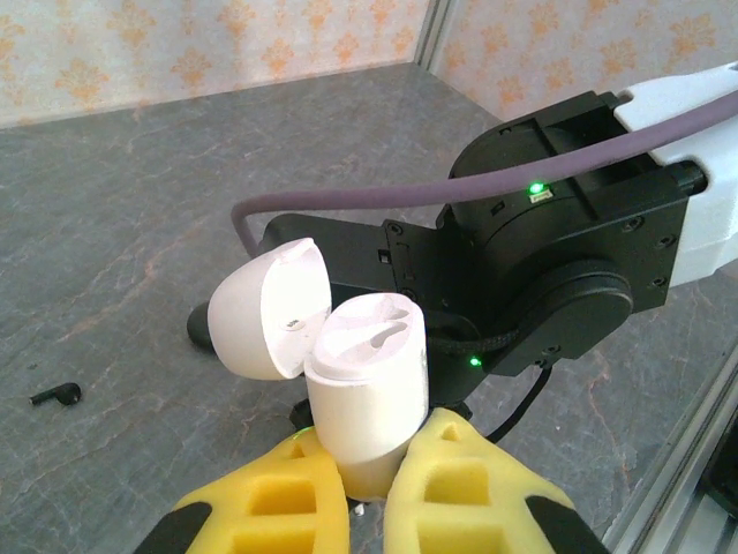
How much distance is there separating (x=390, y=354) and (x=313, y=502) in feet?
0.08

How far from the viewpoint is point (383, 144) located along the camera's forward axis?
2.197 ft

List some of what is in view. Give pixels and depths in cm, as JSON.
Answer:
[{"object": "white charging case", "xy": [371, 374], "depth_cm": 7.2}, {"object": "black earbud", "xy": [57, 396], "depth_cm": 33.2}]

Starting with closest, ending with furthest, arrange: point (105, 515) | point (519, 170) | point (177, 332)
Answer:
point (519, 170)
point (105, 515)
point (177, 332)

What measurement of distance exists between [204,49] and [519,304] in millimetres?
638

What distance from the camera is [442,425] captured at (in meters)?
0.08

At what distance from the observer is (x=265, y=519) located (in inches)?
2.36

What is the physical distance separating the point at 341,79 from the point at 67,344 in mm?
613

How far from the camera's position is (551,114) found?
0.17m

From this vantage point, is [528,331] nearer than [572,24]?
Yes

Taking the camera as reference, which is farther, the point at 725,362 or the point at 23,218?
the point at 725,362

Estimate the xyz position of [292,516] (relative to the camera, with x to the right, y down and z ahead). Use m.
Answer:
(-0.010, 0.032, 0.061)

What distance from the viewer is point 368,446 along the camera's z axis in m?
0.08

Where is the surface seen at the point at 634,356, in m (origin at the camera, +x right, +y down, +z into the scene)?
(0.298, 0.086, 0.494)

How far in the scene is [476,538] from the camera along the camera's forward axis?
56 mm

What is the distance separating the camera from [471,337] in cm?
17.7

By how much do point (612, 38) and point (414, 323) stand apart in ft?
2.60

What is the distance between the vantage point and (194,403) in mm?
357
